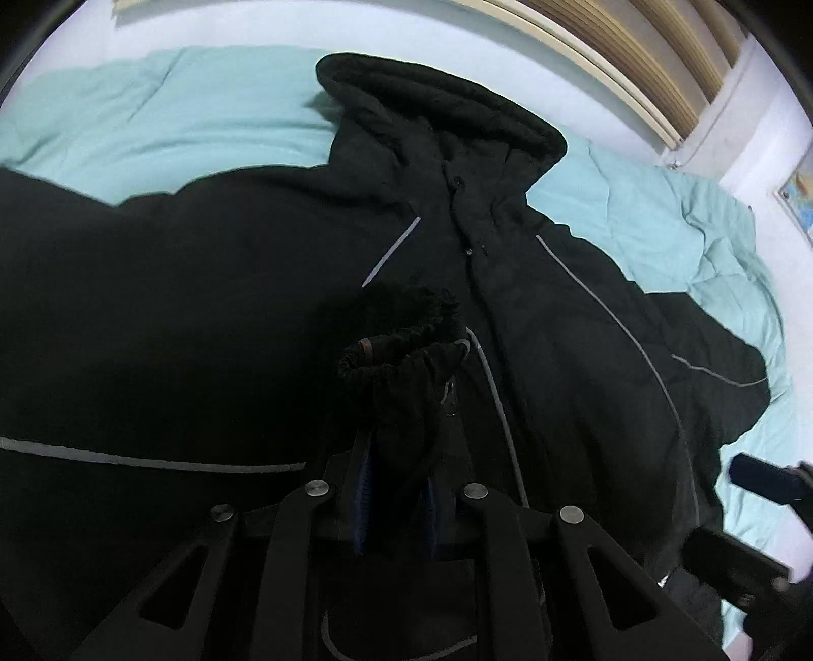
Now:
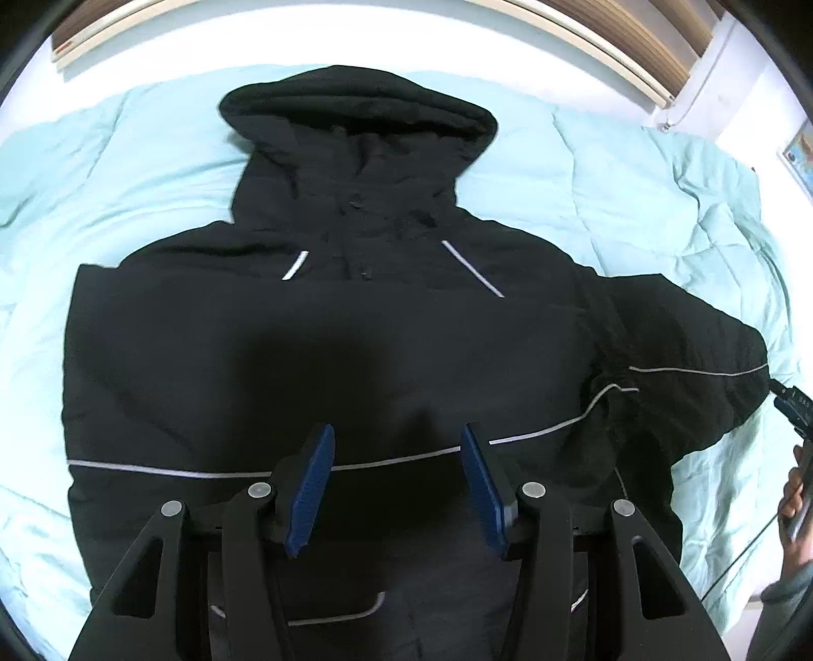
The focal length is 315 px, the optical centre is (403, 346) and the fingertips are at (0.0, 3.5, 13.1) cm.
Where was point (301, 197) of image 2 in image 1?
[410, 165]
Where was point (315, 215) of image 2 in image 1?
[424, 186]
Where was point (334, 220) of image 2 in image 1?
[442, 195]
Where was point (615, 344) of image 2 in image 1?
[669, 345]
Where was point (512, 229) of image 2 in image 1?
[576, 237]
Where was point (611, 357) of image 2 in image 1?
[670, 354]
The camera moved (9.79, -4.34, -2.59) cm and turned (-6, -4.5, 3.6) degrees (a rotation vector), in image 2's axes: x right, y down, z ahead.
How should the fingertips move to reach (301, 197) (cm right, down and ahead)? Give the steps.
Same point in image 1: (410, 165)
Lens distortion: too large to triangulate
Estimated depth ≈ 23.5 cm
Right of the camera ≈ -8.6 cm
Down from the camera ≈ -12.7 cm
From the fingertips = (right, down, depth) − fingertips = (-8.6, -12.7, 23.5) − (0.0, 3.5, 13.1) = (-8.6, -16.2, 10.4) cm
Between the fingers? no
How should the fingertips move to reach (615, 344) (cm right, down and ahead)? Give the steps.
Same point in image 1: (669, 345)
Lens distortion: too large to triangulate
Estimated depth ≈ 24.3 cm
Right of the camera ≈ 19.6 cm
Down from the camera ≈ -0.2 cm
From the fingertips = (right, down, depth) − fingertips = (19.6, -0.2, 24.3) − (0.0, 3.5, 13.1) = (19.6, -3.7, 11.2) cm
Between the fingers? no
